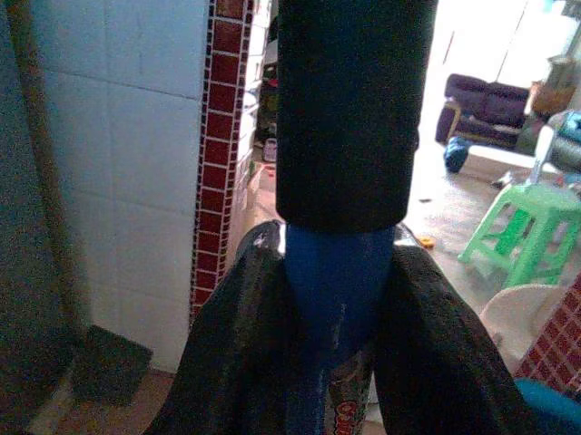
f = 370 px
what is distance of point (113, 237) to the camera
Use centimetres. ~79.2 centimetres
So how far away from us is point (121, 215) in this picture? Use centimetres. ~75.8 centimetres
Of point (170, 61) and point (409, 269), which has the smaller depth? point (409, 269)
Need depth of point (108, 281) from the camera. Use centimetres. ~85.8 centimetres
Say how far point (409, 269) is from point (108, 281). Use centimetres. ~91.6 centimetres
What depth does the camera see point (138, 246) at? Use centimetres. ~79.3 centimetres
